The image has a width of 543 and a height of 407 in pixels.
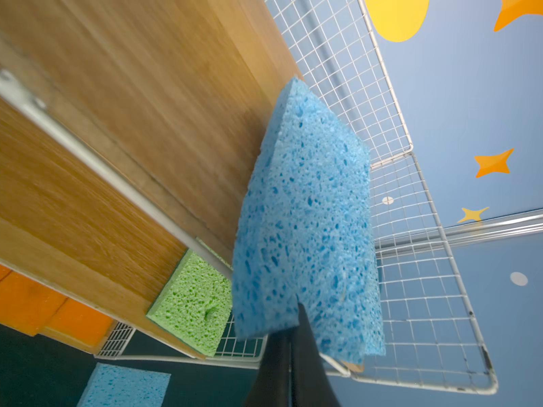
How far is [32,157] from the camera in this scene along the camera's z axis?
17.9 cm

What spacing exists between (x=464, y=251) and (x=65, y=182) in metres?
0.715

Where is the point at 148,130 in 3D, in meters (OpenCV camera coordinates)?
(-0.038, -0.022, 0.073)

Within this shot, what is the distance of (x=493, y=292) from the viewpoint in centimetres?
46.0

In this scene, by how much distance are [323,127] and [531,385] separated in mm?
574

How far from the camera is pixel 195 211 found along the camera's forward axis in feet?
0.264

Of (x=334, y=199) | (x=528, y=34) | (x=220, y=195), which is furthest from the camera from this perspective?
(x=528, y=34)

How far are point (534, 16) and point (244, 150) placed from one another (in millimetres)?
405

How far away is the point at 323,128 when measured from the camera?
12.6cm

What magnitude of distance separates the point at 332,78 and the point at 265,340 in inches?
14.26

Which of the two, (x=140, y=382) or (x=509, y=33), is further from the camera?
(x=140, y=382)

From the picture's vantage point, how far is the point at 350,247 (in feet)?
0.377

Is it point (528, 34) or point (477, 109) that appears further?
point (477, 109)

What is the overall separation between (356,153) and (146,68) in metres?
0.120

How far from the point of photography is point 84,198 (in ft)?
0.649

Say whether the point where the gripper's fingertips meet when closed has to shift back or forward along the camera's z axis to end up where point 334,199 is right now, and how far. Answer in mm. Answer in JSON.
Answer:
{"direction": "forward", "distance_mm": 19}

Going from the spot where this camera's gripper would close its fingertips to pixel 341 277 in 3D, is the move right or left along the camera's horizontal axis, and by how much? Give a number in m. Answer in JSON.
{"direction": "right", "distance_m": 0.027}

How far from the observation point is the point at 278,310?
7.6 centimetres

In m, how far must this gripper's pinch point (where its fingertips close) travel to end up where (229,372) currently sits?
0.562

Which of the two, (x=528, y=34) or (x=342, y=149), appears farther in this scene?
(x=528, y=34)

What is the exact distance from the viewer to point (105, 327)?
1.211ft

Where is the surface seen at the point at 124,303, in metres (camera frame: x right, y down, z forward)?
(-0.120, 0.076, 0.203)

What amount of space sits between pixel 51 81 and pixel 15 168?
6.70 inches

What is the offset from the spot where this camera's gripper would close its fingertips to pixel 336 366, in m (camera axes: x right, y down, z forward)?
(0.027, 0.030, 0.018)

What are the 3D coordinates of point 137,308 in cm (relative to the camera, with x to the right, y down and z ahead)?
(-11.3, 8.3, 21.0)

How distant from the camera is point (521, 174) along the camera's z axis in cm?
39.9

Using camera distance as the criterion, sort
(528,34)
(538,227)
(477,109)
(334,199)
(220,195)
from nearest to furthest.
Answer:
(220,195) < (334,199) < (528,34) < (477,109) < (538,227)
